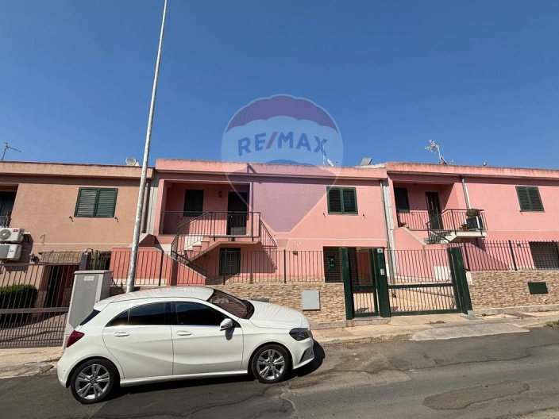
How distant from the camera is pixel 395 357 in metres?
5.62

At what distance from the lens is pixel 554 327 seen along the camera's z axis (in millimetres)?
7506

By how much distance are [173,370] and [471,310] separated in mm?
9278

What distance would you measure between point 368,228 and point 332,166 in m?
3.98

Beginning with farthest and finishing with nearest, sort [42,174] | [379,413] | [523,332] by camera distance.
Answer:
[42,174]
[523,332]
[379,413]

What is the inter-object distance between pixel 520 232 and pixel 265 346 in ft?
56.0

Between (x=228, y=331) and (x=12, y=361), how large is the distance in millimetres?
5403

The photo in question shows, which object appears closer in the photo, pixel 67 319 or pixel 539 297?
pixel 67 319

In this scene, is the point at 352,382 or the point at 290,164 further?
the point at 290,164

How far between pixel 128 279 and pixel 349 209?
10.9 metres

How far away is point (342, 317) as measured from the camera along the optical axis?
28.0 feet

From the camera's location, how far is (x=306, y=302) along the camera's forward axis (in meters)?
8.47

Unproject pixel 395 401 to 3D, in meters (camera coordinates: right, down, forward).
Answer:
(1.61, 2.68, 3.84)

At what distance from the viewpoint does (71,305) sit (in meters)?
7.01

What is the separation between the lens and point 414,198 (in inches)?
634

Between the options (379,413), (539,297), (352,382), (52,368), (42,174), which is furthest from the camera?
(42,174)

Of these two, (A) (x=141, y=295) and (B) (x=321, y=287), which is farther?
(B) (x=321, y=287)

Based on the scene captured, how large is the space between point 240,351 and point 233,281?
28.1ft

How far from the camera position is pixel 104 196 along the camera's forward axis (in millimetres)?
13181

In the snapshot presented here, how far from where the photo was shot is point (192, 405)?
3.99 metres

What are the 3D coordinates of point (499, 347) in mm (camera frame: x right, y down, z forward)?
(4793, 3015, 5970)

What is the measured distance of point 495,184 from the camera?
15.7 metres

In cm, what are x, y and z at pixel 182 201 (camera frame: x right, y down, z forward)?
(-534, -43, 1470)
